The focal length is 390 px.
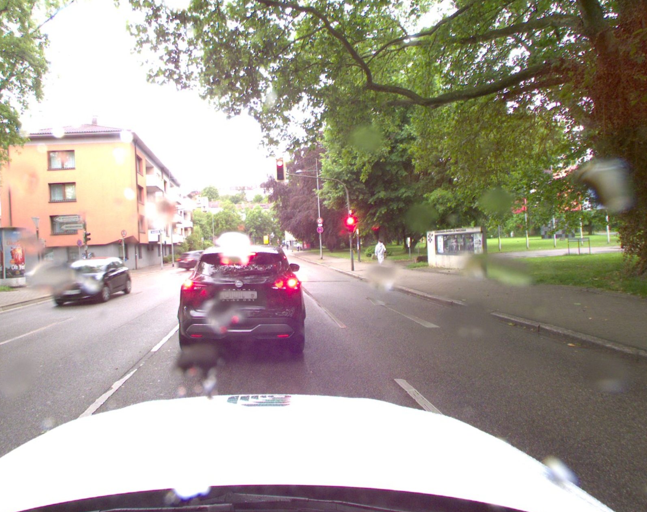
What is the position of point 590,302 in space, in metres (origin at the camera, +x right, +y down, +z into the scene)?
(5.30, 0.92, 9.19)

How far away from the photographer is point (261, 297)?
17.0 feet

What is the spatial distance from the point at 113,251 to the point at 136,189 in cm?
593

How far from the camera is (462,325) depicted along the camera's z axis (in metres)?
8.05

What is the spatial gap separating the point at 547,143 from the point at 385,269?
10403 mm

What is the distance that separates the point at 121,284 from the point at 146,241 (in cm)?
2501

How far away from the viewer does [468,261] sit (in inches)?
719

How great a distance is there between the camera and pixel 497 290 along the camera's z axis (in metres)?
11.8

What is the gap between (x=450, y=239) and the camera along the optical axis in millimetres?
19846

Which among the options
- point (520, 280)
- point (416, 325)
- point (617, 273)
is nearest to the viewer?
point (416, 325)

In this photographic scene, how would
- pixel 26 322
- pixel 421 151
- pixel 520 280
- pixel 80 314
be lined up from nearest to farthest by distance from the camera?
pixel 26 322, pixel 80 314, pixel 520 280, pixel 421 151

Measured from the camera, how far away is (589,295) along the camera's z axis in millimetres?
10210

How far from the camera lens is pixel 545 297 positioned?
33.4ft

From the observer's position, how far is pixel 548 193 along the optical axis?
1953cm

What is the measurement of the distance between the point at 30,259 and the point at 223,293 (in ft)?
112

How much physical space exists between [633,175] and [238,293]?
33.1 ft

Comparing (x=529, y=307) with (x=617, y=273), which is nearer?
(x=529, y=307)

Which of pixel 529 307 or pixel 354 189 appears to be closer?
pixel 529 307

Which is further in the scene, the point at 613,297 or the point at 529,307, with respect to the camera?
the point at 613,297

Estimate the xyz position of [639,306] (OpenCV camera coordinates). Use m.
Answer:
(5.72, 0.92, 8.54)

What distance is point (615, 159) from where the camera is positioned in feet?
33.6

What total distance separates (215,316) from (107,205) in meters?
31.4

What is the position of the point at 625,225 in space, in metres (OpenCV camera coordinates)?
(7.40, -0.79, 11.46)
